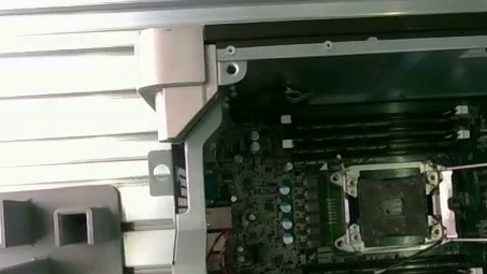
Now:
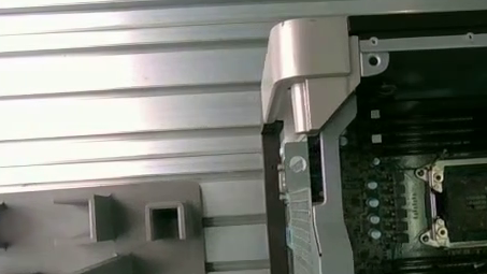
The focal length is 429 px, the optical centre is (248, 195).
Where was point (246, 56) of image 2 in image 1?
hidden
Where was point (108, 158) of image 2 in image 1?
[27, 163]
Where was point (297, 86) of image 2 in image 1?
[158, 94]
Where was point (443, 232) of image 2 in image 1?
[356, 237]
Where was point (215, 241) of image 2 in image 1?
[135, 245]
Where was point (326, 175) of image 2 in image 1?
[190, 183]
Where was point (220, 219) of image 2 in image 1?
[141, 224]
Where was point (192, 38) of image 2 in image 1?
[112, 43]
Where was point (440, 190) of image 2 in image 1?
[354, 195]
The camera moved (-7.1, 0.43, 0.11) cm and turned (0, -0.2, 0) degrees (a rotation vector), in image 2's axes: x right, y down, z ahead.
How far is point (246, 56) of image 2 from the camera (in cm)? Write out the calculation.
In image 1: hidden, so can't triangulate
Depth ≈ 38.4 cm
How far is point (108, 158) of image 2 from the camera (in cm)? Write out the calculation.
In image 1: (27, 163)
Lens distortion: small
With the camera's turn undone = (27, 163) rotated by (0, 0.2, 0) degrees = (29, 163)
Parallax in x = 29 − 108 = -79 px
Pixels from centre = 29 − 248 = -219 px
Depth = (focal length × move right − pixels from centre × move ahead) ÷ parallax = (429 × (-7.1) − (-219) × 0.11) ÷ (-79) = (-3045.9 − (-24.09)) ÷ (-79) = -3021.81 ÷ (-79) = 38.3 cm
